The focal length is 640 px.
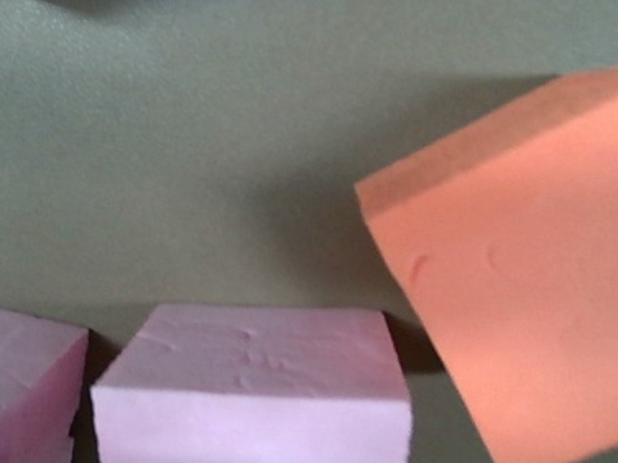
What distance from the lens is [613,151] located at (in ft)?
0.366

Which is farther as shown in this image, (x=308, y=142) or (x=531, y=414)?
(x=308, y=142)

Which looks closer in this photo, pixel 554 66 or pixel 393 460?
pixel 393 460

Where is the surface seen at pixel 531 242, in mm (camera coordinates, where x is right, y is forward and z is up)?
(39, 114, -2)

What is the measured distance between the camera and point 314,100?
0.169 meters

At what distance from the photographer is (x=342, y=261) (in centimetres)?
17.7

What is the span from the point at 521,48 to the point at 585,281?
0.243 feet

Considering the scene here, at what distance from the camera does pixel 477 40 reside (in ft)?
0.544

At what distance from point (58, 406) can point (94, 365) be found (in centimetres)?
2.0

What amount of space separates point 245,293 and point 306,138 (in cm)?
4.6

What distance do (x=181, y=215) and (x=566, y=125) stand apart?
0.335ft

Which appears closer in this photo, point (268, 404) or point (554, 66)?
point (268, 404)

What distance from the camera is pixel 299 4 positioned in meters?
0.165

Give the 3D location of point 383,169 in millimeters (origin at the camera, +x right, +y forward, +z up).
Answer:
(19, 171, 16)

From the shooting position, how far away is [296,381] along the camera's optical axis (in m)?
0.130

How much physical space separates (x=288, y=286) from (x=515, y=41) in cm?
8.5

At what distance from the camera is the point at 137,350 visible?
5.62 inches

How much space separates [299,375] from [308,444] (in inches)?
0.61

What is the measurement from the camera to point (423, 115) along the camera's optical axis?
16.9 centimetres

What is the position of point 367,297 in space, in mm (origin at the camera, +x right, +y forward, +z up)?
(16, 178, -19)

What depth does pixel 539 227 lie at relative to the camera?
114mm
